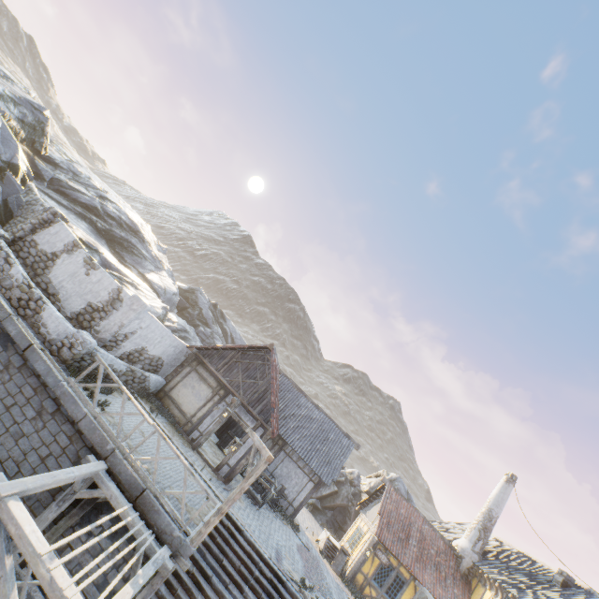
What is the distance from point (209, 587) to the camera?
9.54 metres

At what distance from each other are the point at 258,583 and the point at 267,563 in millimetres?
662

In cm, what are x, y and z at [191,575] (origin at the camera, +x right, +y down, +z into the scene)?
(-343, 874, 950)

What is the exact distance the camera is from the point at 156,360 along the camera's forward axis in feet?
47.5

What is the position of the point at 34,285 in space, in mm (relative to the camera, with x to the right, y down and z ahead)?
(-9773, -500, 11031)

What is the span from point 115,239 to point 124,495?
67.0 feet

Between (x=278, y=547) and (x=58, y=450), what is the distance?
9.77 m

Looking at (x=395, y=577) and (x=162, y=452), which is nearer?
(x=162, y=452)

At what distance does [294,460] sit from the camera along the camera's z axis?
742 inches

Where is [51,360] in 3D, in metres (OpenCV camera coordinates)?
(-8.04, 1.99, 9.73)

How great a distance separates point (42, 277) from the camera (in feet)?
39.5

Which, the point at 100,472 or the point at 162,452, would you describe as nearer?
the point at 100,472

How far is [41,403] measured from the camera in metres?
9.21

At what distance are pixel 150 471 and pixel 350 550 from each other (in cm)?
1608

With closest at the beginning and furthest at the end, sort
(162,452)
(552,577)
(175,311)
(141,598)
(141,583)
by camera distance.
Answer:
(141,583), (141,598), (162,452), (552,577), (175,311)

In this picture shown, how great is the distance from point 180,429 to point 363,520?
14664mm

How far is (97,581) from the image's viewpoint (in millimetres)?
7543

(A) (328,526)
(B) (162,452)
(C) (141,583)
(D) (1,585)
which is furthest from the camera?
(A) (328,526)

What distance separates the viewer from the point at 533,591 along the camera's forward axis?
50.4ft

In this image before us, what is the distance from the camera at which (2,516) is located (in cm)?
519

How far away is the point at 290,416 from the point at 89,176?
24.9 metres

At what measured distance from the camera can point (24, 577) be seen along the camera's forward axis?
7.27m
